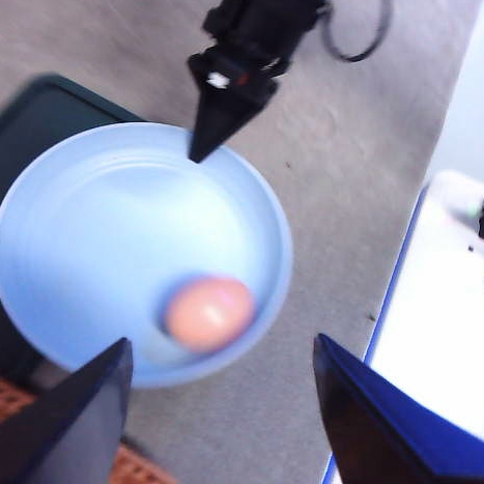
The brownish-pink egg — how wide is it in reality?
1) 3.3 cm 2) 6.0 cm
2)
